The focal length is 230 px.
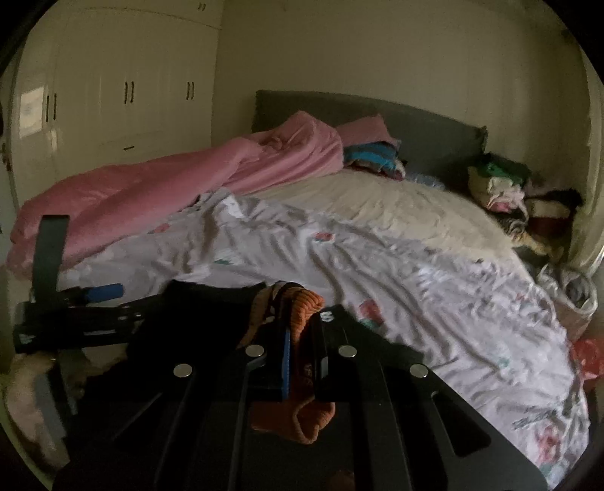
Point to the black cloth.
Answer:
(196, 310)

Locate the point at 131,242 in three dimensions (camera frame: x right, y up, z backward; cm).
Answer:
(-41.8, 1.4, -46.4)

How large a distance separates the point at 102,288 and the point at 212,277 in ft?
0.672

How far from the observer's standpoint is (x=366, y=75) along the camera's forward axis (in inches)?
63.44

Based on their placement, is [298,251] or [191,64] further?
[191,64]

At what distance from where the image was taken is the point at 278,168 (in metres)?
0.968

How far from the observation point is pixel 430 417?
45 millimetres

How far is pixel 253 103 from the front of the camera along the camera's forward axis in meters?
2.094

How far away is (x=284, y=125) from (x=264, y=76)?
1.228m

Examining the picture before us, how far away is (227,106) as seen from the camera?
221.5 centimetres

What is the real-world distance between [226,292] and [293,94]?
2.061 meters

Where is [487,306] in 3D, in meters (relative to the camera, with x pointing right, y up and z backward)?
(0.414, -0.129, -0.377)

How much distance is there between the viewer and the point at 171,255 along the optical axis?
45.8 cm

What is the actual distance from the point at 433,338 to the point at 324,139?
1.311 metres

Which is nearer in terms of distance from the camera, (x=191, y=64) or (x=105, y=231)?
(x=105, y=231)

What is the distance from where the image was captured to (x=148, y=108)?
1.550 metres

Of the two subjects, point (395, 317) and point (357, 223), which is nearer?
point (395, 317)

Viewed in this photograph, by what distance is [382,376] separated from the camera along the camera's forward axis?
0.064 m
